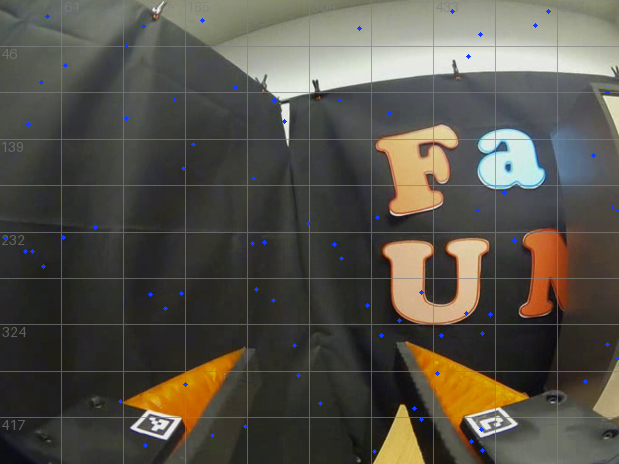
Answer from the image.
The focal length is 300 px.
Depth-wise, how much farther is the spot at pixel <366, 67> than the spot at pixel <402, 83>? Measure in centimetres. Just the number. 38.3
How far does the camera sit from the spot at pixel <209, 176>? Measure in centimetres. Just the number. 67.3
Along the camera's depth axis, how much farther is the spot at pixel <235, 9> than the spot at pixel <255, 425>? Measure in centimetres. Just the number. 91.4
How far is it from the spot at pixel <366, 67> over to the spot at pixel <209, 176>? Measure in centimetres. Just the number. 122.9
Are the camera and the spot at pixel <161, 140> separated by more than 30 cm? yes
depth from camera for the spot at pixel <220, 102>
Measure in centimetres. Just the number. 72.6
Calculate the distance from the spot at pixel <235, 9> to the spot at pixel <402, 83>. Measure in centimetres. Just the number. 166.1
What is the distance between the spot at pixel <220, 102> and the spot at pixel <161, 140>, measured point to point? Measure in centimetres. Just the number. 28.2
